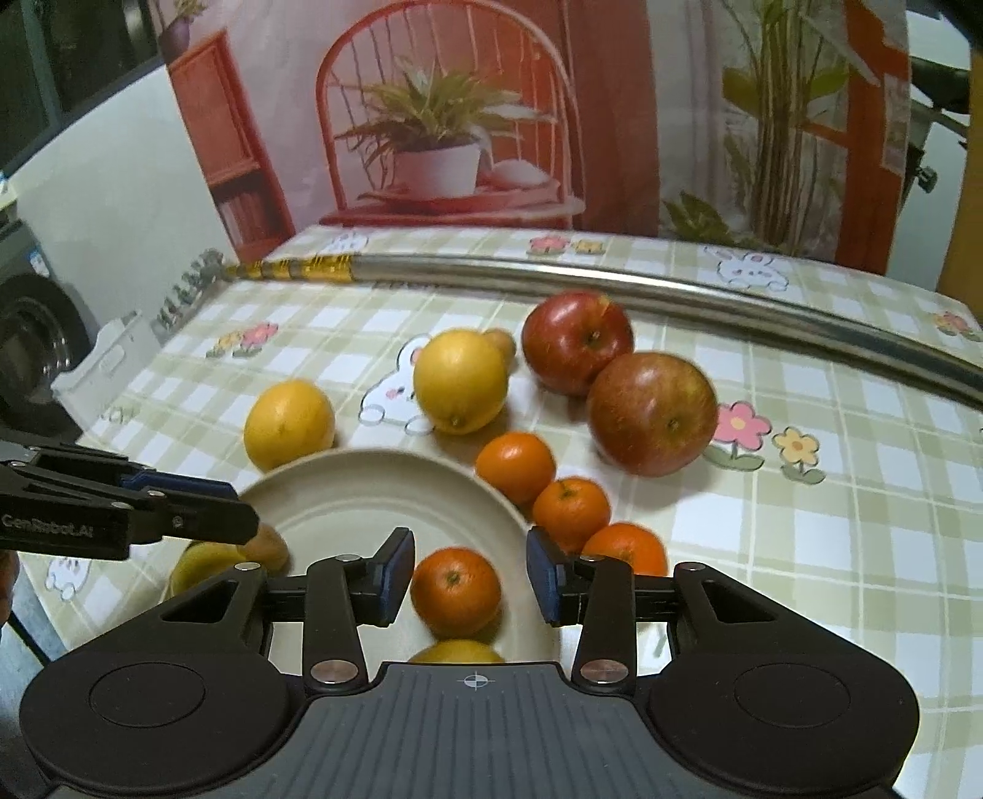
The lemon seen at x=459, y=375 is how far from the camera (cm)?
I'd say 23.9 centimeters.

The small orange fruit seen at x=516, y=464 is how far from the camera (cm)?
I'd say 21.6 centimeters.

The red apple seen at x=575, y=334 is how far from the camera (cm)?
I'd say 24.6 centimeters.

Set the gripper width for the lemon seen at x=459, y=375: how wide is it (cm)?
5.1 centimeters

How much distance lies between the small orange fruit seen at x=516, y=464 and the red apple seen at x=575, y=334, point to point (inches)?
Estimated: 3.3 inches.

